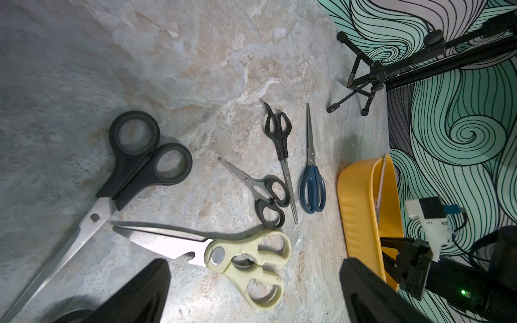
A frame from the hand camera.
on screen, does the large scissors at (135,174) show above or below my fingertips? above
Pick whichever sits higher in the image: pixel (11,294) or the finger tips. the finger tips
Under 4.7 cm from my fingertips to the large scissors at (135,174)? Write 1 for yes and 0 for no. 0
